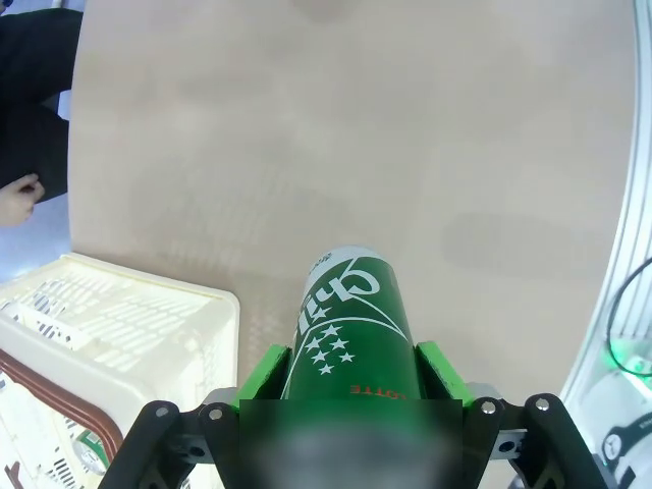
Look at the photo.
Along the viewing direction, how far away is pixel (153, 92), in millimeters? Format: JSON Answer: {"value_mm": 318}
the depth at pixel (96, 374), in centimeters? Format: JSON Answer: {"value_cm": 19.7}
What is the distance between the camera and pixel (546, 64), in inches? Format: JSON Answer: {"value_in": 9.8}
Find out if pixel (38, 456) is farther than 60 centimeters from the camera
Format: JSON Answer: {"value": false}
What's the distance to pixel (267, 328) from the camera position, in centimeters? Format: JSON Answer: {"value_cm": 36.2}
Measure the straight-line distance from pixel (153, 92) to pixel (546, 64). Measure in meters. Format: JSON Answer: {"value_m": 0.369}
